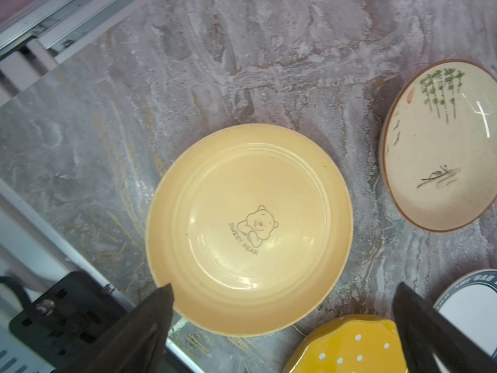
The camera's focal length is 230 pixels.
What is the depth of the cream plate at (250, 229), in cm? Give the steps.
Real size ≈ 20.3 cm
Edges: (189, 148), (310, 311)
Apparent size = √((310 − 189)² + (311 − 148)²) = 203 px
Distance from the camera = focal length × real size / apparent size = 230 × 20.3 / 203 = 23.0 cm
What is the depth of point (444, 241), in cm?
30.8
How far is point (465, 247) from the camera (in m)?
0.32
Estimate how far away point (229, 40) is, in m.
0.22
